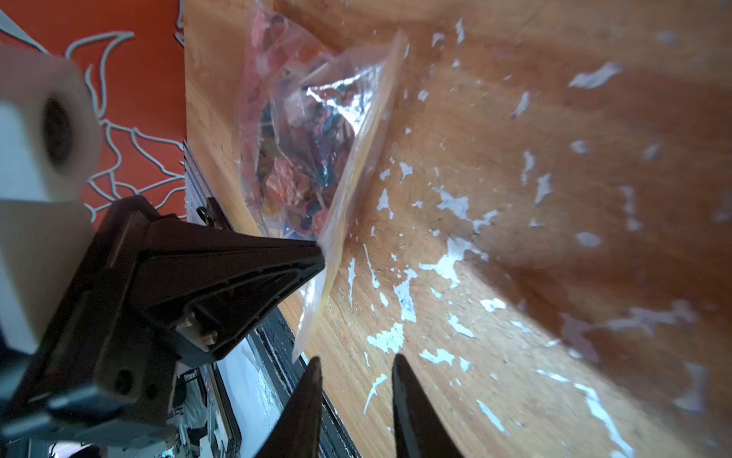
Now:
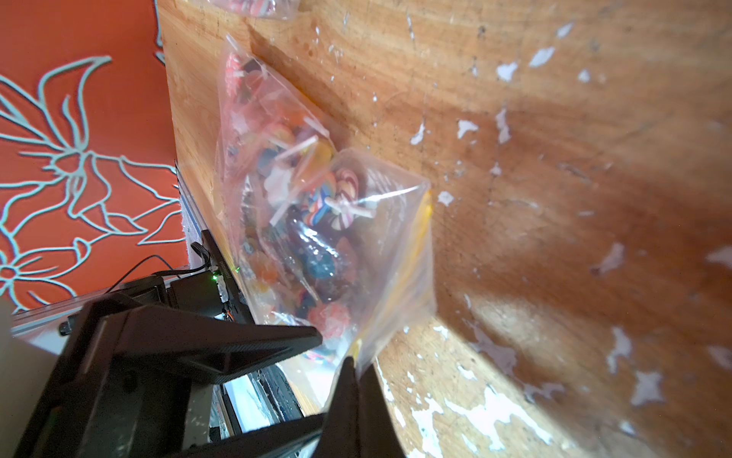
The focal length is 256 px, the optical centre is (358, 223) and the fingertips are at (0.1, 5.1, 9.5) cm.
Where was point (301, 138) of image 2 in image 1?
[314, 66]
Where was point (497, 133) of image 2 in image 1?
[456, 37]
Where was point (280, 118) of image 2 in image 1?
[296, 55]
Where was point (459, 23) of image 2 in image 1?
out of view
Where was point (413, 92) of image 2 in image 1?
[402, 20]
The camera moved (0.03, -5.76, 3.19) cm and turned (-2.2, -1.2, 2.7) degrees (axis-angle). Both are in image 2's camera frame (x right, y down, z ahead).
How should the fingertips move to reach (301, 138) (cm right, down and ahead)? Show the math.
In image 1: (314, 66)
Lens distortion: small, but non-square pixels can throw off triangulation
Depth ≈ 13.2 cm
Right of the camera ≈ -2.9 cm
Down from the camera ≈ -4.1 cm
Offset = (right, down, depth) − fingertips = (-2.9, -4.1, 13.2) − (0.1, 5.1, 9.5) = (-3.0, -9.2, 3.7) cm
Between the fingers? no
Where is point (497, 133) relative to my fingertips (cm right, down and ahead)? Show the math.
In image 1: (456, 37)
Lens distortion: small, but non-square pixels can throw off triangulation
Depth ≈ 7.7 cm
Right of the camera ≈ 4.2 cm
Down from the camera ≈ -2.5 cm
Offset = (right, down, depth) − fingertips = (4.2, -2.5, 7.7) − (0.1, 5.1, 9.5) = (4.1, -7.6, -1.8) cm
Between the fingers? no
